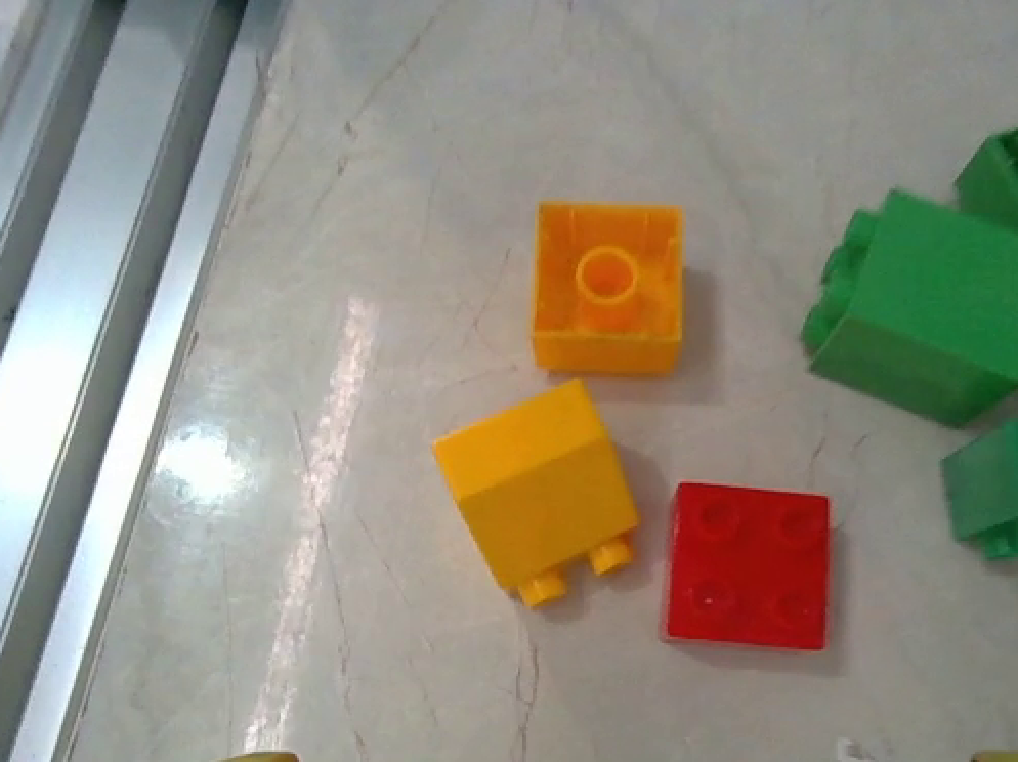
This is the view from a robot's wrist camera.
Q1. the depth at the red brick near [748, 564]? Tell me briefly.
A1. 16.0 cm.

Q2. I'm about to grab the red brick near [748, 564]. How wide is it? Tell me briefly.
A2. Approximately 3.2 cm.

